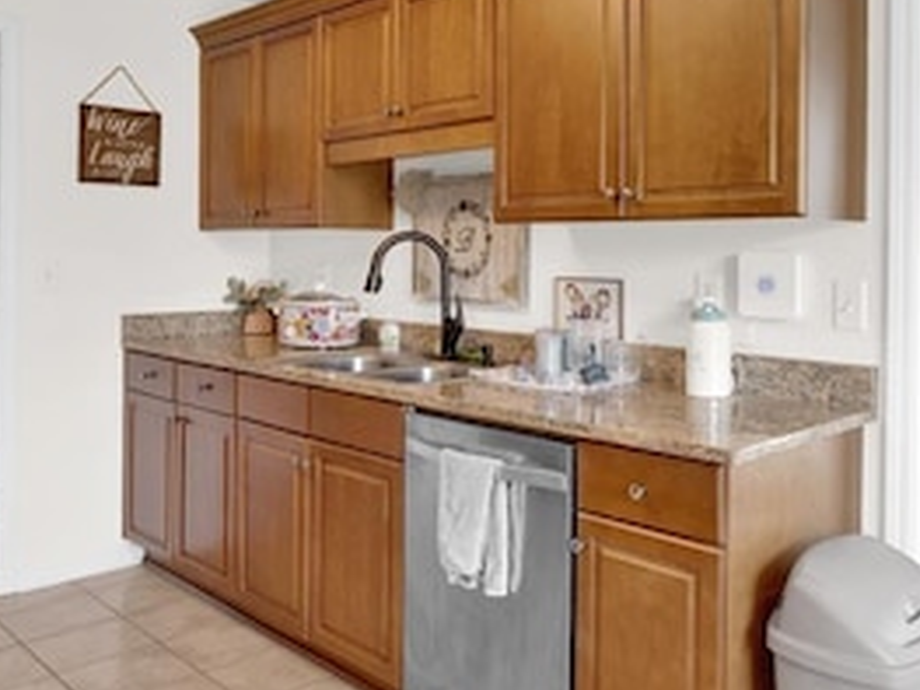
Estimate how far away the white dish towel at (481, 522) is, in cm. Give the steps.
Opposite edges: (485, 455), (485, 596)
Actual size ~ 34.0 cm
Apparent size = 596 - 455 = 141 px
Focal length ~ 920 px
Distance from the camera = focal length * actual size / apparent size = 920 * 34.0 / 141 = 221.8 cm
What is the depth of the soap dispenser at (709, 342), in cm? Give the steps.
Opposite edges: (706, 296), (710, 401)
Actual size ~ 27.4 cm
Apparent size = sqrt((710 - 706)**2 + (401 - 296)**2) = 105 px
Distance from the camera = focal length * actual size / apparent size = 920 * 27.4 / 105 = 240.1 cm
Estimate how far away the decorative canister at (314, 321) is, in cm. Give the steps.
Opposite edges: (276, 320), (363, 320)
Actual size ~ 33.9 cm
Apparent size = 363 - 276 = 87 px
Distance from the camera = focal length * actual size / apparent size = 920 * 33.9 / 87 = 358.5 cm
